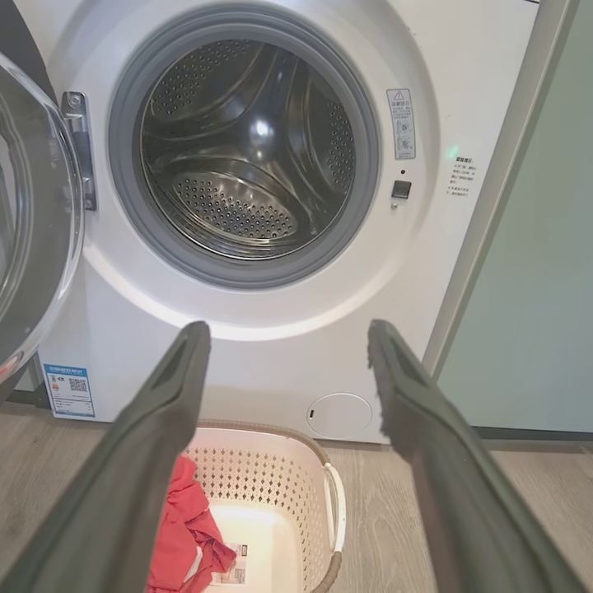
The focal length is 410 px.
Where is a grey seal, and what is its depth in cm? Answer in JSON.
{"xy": [245, 276], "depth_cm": 58.8}
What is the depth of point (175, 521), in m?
0.49
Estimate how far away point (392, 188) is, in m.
0.53
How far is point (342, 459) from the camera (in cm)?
73.1
